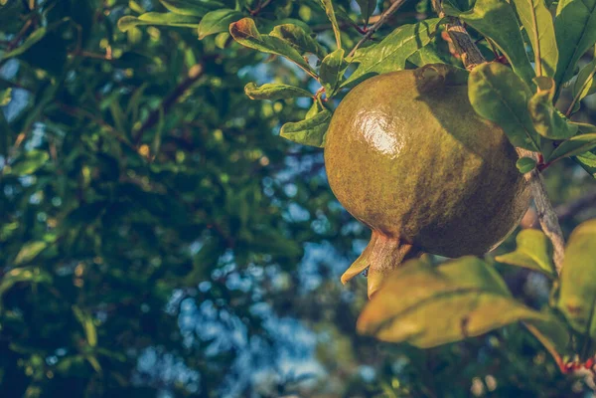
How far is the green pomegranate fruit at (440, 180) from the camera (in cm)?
40.7
